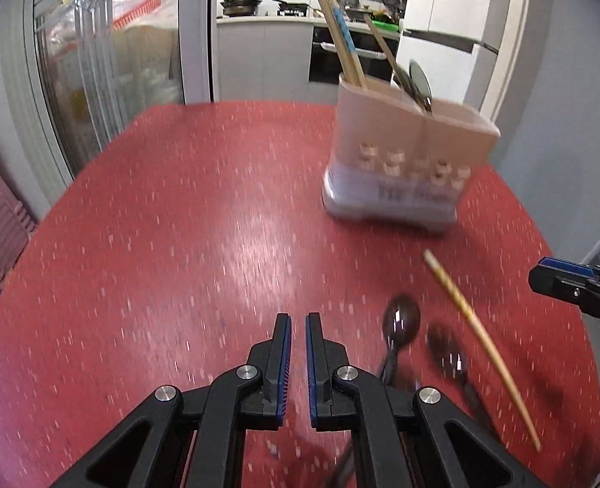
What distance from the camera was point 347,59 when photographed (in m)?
0.20

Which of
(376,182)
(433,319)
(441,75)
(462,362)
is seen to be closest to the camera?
(462,362)

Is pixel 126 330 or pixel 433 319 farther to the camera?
pixel 433 319

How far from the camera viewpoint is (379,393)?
0.07 meters

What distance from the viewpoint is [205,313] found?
191 millimetres

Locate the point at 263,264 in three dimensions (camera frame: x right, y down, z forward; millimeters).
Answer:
(-32, 17, 226)

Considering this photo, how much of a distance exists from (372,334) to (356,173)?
14.2cm

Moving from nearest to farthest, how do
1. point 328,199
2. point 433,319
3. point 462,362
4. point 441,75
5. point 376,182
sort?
point 462,362
point 433,319
point 376,182
point 328,199
point 441,75

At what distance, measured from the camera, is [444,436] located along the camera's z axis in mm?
46

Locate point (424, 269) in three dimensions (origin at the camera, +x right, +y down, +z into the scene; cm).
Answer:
(12.0, 2.4, 23.4)

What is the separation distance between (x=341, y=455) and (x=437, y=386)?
0.291 ft

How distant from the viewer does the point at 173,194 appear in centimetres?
28.3

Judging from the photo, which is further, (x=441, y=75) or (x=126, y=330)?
(x=441, y=75)

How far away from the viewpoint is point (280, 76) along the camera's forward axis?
1635 mm

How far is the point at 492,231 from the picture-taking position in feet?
0.93

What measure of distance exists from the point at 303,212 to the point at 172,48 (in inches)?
28.98

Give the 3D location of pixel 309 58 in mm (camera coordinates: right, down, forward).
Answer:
(63, -1296, 1506)

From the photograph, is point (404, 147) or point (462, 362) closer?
point (462, 362)

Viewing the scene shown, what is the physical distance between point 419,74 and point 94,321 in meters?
0.38

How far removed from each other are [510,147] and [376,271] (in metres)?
0.51

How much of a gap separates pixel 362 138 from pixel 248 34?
74.02 inches

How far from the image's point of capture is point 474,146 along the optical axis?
186 mm

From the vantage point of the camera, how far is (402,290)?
21.7 cm
